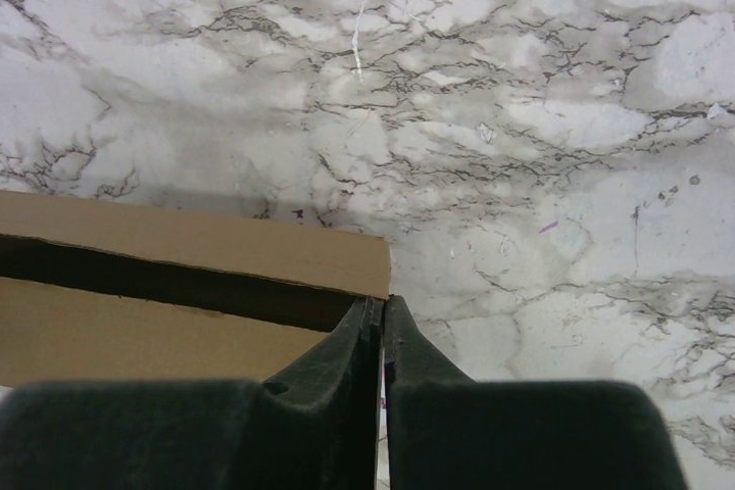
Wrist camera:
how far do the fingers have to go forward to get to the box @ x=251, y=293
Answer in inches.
Around 1.2 in to go.
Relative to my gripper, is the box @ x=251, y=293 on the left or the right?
Left for the box @ x=251, y=293.
